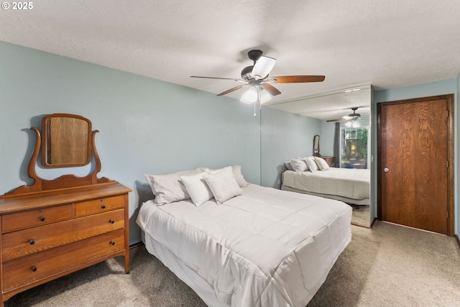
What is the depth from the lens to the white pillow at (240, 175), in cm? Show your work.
Opposite edges: (235, 165), (244, 186)
True size parallel to the image plane ≈ 39.3 cm
Apparent size = √((244 - 235)² + (186 - 165)²) = 23 px
Focal length ≈ 200 px
Depth = focal length · true size / apparent size = 200 · 39.3 / 23 = 341.7 cm
